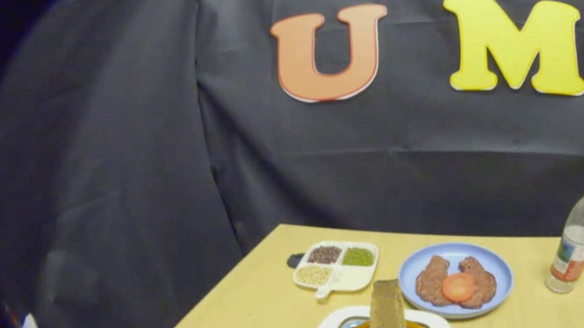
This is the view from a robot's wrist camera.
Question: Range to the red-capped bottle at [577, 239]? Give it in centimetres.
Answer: 24.3 centimetres from the camera.

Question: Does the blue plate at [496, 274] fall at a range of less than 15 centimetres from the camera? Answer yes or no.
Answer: no

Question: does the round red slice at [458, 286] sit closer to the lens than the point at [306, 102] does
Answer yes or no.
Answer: yes

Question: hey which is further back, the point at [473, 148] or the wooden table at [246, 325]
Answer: That's the point at [473, 148].

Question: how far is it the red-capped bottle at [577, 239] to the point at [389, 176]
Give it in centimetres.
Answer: Straight line: 50.3 centimetres.

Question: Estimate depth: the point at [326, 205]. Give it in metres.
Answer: I'd estimate 0.808 metres.

